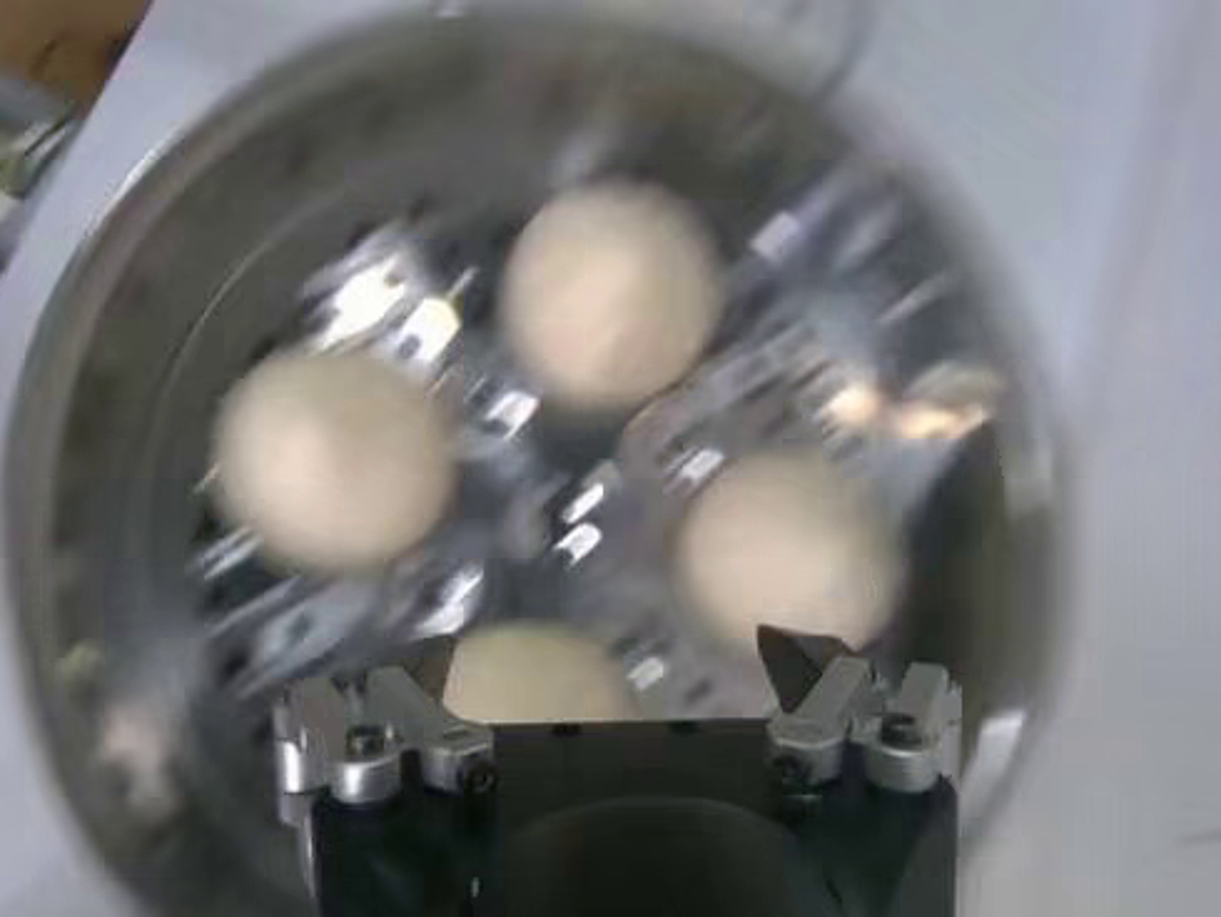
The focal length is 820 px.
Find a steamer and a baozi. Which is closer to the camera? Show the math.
Steamer: at (85, 375), depth ~ 22.7 cm
Baozi: at (335, 459), depth ~ 25.2 cm
Comparison: 22.7 < 25.2
Closer: steamer
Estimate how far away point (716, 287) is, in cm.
30.5
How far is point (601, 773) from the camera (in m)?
0.15
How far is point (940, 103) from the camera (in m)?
0.53
